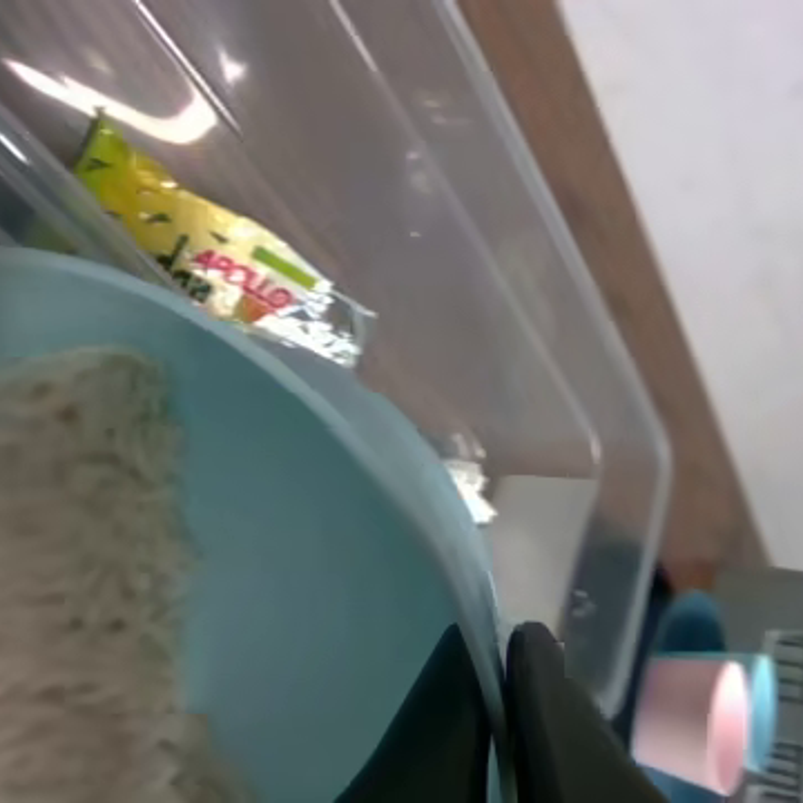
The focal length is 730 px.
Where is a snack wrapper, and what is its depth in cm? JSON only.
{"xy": [237, 268], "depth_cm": 22.8}
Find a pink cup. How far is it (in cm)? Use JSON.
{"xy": [694, 703], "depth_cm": 42.1}
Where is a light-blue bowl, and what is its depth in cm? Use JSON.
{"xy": [342, 572], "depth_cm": 11.8}
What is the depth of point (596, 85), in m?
0.507
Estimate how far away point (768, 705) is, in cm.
52.9
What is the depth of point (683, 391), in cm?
65.3
